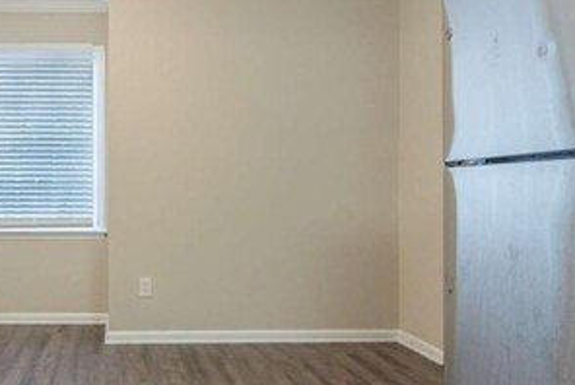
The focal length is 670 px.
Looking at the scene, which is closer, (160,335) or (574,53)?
(574,53)

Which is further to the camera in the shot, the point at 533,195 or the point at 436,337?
the point at 436,337

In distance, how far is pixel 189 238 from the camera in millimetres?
4661

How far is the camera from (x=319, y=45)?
4920 mm

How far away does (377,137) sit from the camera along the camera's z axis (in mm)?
4983

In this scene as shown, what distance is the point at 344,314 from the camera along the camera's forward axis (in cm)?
487

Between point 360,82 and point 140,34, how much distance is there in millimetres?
1562

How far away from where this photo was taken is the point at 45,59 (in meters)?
5.27

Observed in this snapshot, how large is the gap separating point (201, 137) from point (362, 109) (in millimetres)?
1151

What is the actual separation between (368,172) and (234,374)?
1847mm

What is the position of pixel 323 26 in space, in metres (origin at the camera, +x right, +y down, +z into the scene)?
(0.22, -1.13, 4.94)

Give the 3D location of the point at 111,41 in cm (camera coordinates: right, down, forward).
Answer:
(-120, -102, 459)

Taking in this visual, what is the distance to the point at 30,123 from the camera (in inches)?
206

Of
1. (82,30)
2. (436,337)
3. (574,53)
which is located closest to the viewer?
(574,53)

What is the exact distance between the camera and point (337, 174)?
4.91 m

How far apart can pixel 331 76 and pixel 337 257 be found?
126 centimetres

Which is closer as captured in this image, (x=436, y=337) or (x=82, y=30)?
(x=436, y=337)

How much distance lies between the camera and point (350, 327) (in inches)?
191

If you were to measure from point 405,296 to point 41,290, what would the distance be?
2781 mm

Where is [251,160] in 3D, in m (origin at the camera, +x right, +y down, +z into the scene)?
(-0.26, -0.22, 4.78)

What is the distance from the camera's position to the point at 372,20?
5007mm

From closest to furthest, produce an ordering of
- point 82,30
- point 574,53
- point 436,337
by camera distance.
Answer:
point 574,53 < point 436,337 < point 82,30

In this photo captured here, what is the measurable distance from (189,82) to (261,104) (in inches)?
20.5
